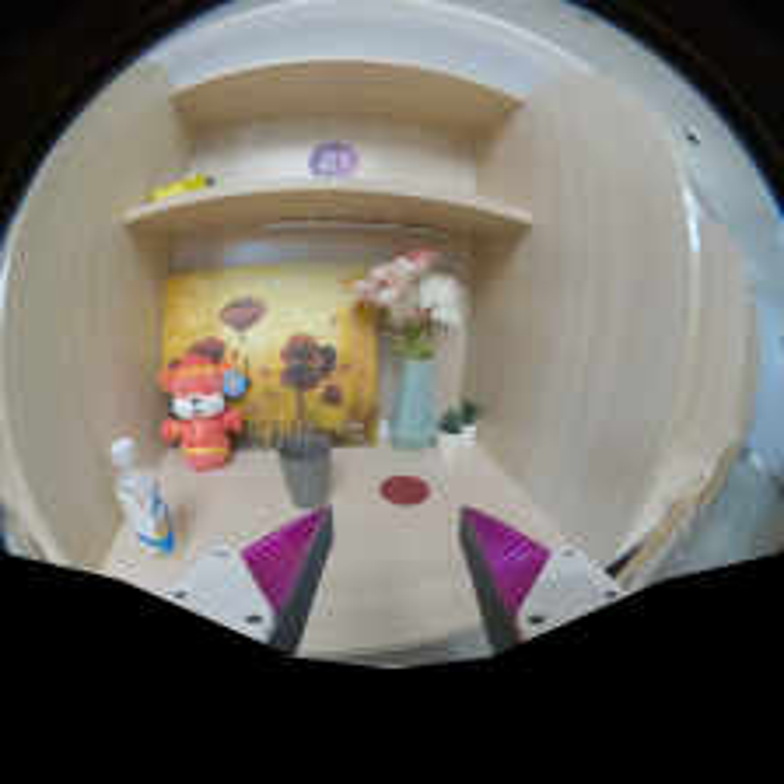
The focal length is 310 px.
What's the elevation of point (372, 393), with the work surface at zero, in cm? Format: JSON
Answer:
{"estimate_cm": 12.3}
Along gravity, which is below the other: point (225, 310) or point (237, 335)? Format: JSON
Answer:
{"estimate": "point (237, 335)"}
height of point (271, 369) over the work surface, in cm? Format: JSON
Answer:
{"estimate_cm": 17.9}
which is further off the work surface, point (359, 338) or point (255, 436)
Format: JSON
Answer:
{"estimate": "point (359, 338)"}
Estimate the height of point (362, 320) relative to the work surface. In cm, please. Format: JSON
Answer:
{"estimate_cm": 27.8}
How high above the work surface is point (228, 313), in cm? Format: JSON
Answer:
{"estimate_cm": 29.8}
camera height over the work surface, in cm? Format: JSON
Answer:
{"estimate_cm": 34.4}
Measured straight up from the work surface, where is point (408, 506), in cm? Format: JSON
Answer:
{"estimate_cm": 0.0}
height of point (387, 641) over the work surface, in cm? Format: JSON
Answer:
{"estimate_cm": 0.0}
